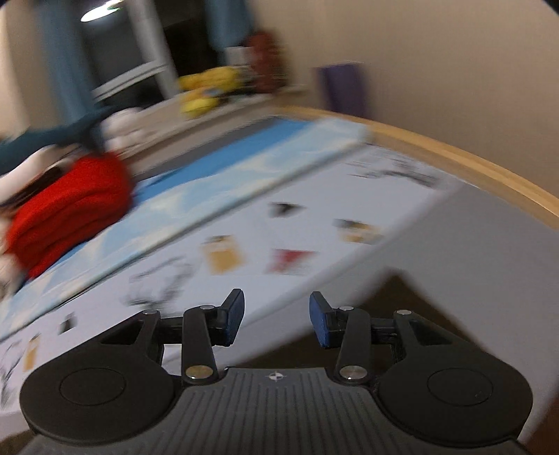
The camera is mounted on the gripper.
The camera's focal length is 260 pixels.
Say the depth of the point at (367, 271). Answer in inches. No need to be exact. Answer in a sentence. The point at (367, 271) has a depth from the camera of 15 inches.
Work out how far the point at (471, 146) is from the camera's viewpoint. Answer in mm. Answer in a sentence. Relative to the camera, the point at (471, 146) sits at a depth of 752 millimeters.
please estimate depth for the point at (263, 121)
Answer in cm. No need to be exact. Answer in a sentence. The depth of the point at (263, 121) is 130 centimeters.
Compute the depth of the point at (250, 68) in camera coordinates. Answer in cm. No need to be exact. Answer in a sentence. Measured from the camera, the point at (250, 68) is 127 centimeters away.
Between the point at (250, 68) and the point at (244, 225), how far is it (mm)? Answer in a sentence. The segment joining the point at (244, 225) and the point at (250, 68) has a length of 1152 millimeters.
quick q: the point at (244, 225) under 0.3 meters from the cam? no
